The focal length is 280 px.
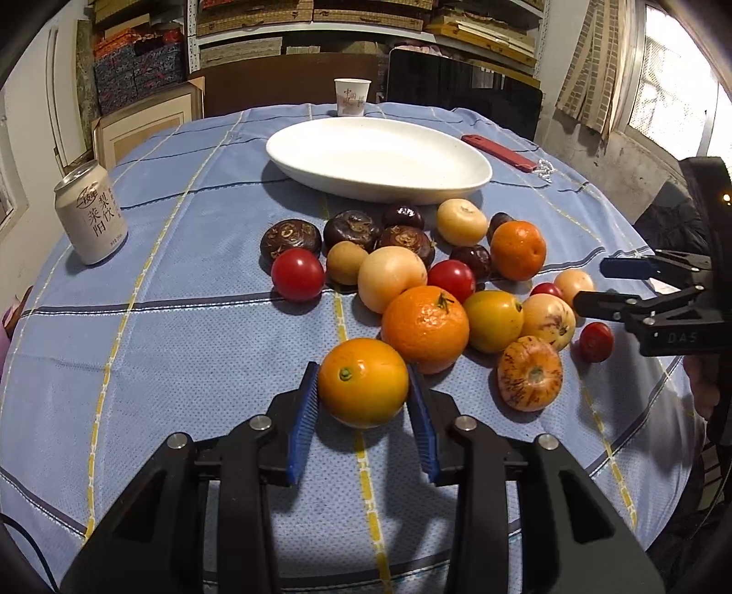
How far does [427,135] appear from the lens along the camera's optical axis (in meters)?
0.350

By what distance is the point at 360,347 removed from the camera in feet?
0.359

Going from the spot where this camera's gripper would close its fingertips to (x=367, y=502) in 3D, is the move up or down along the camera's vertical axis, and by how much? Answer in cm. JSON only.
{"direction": "down", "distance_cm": 5.4}

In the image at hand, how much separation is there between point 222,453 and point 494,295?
0.145m

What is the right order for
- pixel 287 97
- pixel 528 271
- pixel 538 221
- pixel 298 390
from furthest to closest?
1. pixel 287 97
2. pixel 538 221
3. pixel 528 271
4. pixel 298 390

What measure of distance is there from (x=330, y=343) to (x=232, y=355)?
5.6 centimetres

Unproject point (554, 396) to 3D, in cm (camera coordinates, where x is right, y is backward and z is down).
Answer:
(10.0, -11.5, 4.9)

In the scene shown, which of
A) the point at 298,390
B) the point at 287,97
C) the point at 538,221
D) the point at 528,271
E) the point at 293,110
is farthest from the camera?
the point at 287,97

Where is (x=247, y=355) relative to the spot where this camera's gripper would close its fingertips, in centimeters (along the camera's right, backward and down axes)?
(-6.3, -1.5, -0.5)

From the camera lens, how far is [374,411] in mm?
100

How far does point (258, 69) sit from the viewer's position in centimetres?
88.0

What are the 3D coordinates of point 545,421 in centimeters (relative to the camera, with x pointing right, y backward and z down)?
(10.6, -12.6, 6.9)

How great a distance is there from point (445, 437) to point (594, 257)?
0.973 feet

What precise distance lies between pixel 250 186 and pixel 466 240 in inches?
8.76

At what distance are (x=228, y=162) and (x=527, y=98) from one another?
171.9 centimetres

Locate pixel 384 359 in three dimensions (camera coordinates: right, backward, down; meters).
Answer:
(0.009, -0.106, 0.022)

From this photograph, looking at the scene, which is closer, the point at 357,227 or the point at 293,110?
the point at 357,227

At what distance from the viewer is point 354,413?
100mm

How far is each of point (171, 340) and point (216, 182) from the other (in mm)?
212

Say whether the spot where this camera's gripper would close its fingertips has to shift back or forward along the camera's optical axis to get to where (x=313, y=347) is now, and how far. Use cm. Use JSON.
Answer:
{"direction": "forward", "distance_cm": 2.2}

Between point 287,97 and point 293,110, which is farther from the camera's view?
point 287,97

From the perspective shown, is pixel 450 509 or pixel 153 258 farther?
pixel 153 258

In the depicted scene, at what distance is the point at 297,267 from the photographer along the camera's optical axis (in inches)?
6.13

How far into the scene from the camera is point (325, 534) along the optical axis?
8.9 centimetres

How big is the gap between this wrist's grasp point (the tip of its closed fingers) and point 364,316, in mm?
46

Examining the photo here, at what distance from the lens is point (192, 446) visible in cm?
6.2

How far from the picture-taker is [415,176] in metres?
0.290
